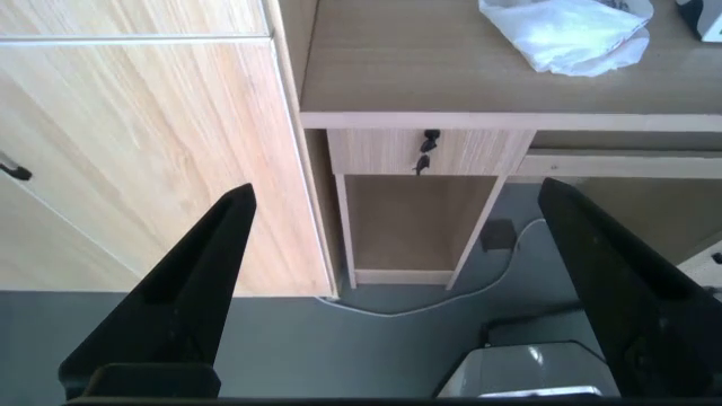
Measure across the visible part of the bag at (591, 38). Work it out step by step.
True size ≈ 18.7 cm
Endpoints: (507, 38), (649, 38)
Size in the image = 649 - 507 = 142 px
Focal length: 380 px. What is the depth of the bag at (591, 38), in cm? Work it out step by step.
Depth = focal length · true size / size in the image = 380 · 18.7 / 142 = 50.0 cm
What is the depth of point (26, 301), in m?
1.131
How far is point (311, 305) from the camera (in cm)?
109.7
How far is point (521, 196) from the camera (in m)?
1.277
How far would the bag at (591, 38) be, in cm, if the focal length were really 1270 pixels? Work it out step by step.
Depth = focal length · true size / size in the image = 1270 · 18.7 / 142 = 167.2 cm
